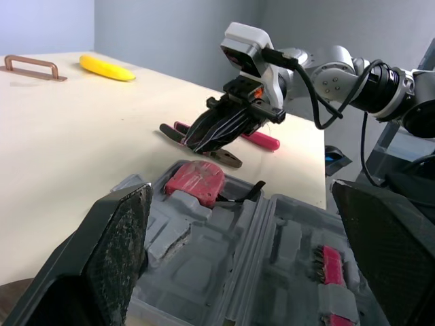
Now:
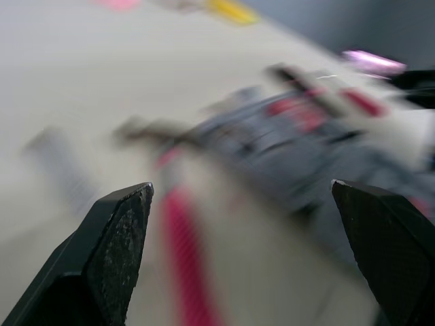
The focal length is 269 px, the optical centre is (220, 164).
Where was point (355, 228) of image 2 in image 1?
on the gripper
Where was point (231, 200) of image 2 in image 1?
out of view
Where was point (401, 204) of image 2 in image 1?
on the gripper
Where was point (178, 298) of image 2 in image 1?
out of view
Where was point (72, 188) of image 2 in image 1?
out of view
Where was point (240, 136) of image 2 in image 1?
hidden
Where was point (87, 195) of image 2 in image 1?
out of view
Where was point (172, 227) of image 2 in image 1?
out of view
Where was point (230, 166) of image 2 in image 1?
hidden
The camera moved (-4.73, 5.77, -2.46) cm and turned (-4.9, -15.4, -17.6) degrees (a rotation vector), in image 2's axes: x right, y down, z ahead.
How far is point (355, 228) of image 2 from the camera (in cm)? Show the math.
Match in image 1: it moves with the camera, so can't triangulate
Depth by eye ≈ 8.8 cm
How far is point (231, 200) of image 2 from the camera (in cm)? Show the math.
Match in image 1: out of view, so can't triangulate
Depth by eye ≈ 19.6 cm
